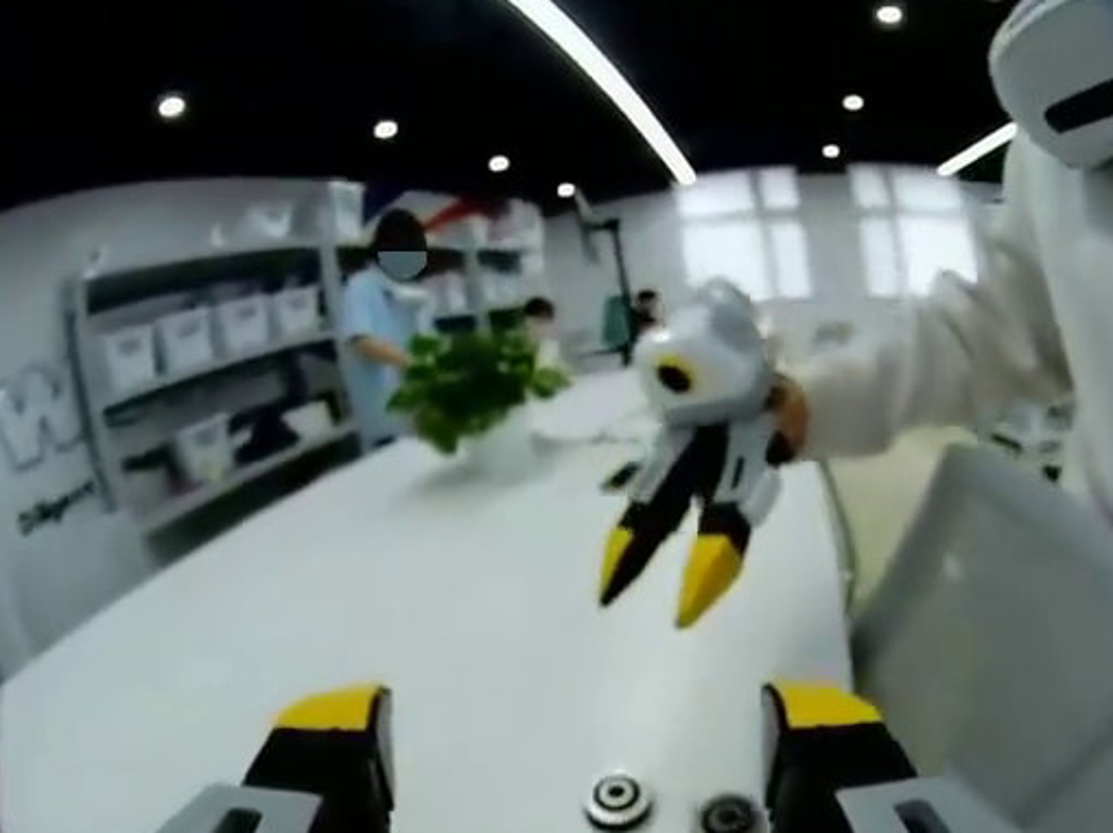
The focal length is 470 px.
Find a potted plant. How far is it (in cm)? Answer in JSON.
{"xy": [466, 383], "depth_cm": 83.6}
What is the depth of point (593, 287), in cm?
490.2
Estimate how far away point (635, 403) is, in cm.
134.8
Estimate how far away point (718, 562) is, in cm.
22.6
